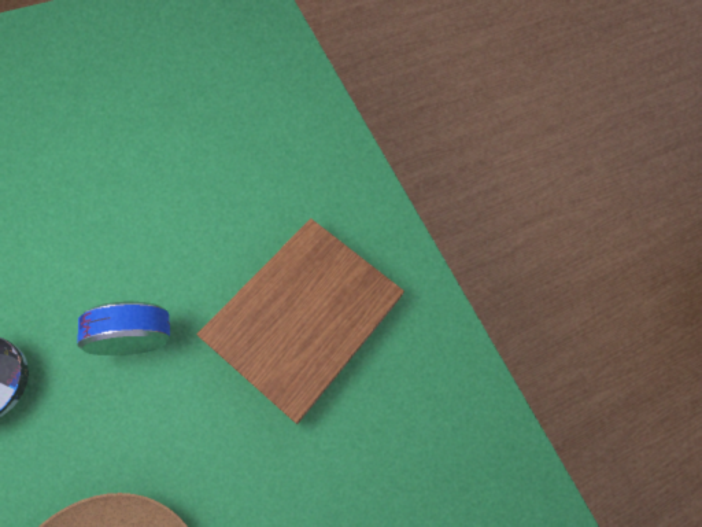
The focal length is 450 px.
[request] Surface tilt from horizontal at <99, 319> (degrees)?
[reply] 12°
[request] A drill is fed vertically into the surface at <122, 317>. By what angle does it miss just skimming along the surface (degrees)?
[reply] 73°
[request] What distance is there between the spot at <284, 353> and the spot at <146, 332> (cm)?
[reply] 14 cm
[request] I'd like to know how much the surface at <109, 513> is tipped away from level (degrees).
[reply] 28°
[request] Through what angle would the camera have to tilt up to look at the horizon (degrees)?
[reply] 68°
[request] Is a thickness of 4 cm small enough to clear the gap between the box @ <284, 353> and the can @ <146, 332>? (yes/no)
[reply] no
